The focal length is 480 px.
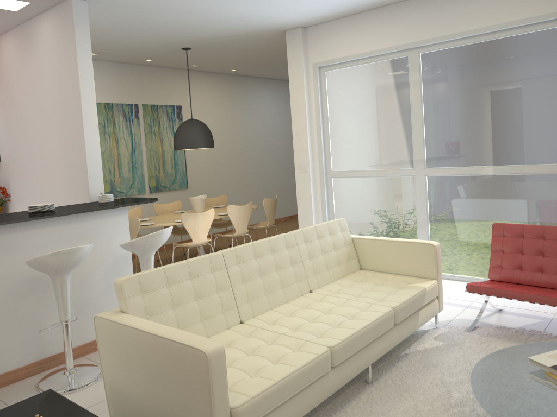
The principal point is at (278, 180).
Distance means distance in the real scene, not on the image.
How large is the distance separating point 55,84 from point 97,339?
321cm

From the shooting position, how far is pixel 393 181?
19.1 ft

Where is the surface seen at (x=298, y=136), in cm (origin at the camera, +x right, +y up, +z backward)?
(27, 59, -648)

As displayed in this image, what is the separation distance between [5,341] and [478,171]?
4626 millimetres

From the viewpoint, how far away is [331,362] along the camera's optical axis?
2782mm

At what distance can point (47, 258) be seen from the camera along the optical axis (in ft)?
10.8

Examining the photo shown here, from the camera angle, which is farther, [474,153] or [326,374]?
[474,153]

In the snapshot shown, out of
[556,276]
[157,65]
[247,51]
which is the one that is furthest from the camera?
[157,65]

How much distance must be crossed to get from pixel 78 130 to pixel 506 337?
14.0ft

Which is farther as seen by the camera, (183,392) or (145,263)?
(145,263)

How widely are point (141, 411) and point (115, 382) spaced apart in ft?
0.82

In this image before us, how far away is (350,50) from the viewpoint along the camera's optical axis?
5950mm

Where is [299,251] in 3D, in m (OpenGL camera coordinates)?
(0.17, -0.58, -3.87)

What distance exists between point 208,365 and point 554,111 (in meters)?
4.18

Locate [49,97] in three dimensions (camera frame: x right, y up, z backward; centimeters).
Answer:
(-242, 87, -508)

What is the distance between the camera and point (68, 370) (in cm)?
353

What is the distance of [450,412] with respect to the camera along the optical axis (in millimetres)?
2786

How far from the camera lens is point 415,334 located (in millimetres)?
3957

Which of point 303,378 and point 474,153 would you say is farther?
point 474,153

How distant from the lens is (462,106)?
520 cm

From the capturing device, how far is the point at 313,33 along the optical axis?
6.29 metres

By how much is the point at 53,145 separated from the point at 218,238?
4.55 metres

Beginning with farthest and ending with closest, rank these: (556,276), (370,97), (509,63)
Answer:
(370,97) → (509,63) → (556,276)
